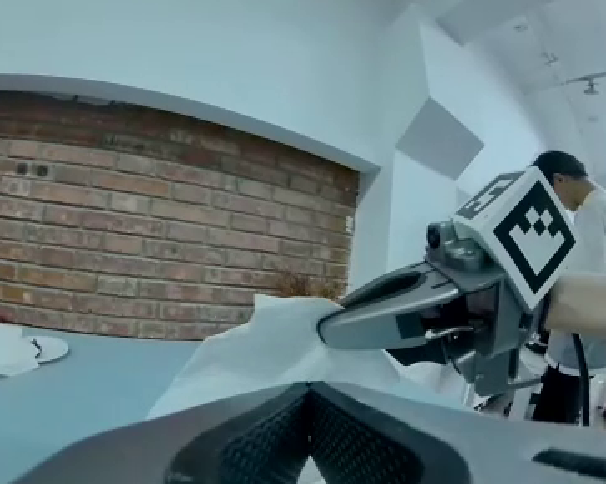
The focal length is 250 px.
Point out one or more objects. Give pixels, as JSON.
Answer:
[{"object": "tissue", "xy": [250, 345]}]

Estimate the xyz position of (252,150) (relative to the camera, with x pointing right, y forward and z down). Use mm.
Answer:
(-171, 826, -312)

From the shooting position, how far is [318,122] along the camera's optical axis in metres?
0.790

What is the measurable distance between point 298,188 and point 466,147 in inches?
28.45

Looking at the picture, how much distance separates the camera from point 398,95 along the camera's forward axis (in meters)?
0.865

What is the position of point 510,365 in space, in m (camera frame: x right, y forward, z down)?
(0.160, 0.147, 0.092)

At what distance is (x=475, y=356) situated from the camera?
0.153m

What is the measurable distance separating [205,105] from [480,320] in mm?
763

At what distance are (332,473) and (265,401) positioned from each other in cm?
4.2

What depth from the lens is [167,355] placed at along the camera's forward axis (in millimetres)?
562

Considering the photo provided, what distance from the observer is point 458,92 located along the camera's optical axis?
2.768 feet

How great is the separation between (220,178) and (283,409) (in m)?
0.785

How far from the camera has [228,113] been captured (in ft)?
2.208

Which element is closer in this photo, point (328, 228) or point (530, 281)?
point (530, 281)

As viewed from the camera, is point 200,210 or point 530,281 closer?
point 530,281

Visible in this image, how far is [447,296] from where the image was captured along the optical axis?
14.2cm

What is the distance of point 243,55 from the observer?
681 millimetres

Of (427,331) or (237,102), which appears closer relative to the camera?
(427,331)
